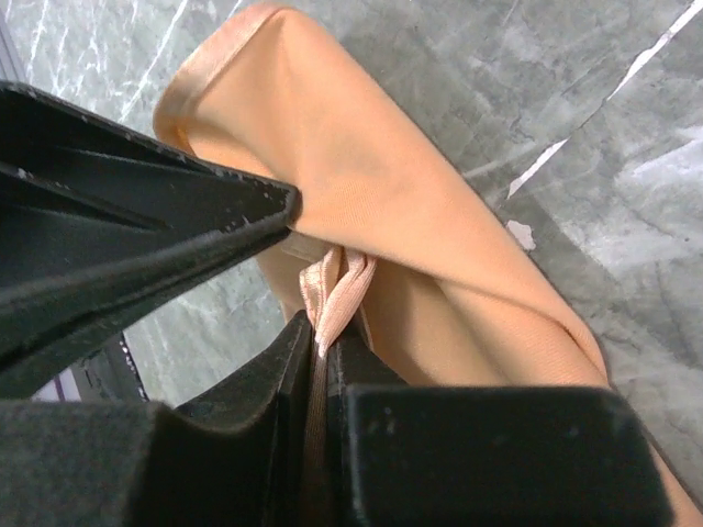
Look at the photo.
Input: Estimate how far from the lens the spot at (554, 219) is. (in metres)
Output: 0.11 metres
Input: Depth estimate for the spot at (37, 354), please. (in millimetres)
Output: 108 millimetres
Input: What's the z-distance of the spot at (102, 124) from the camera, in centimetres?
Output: 12 centimetres
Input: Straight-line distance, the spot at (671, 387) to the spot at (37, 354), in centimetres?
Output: 14 centimetres
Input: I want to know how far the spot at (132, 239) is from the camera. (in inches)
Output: 4 inches
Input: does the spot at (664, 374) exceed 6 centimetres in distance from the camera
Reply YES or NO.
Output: YES
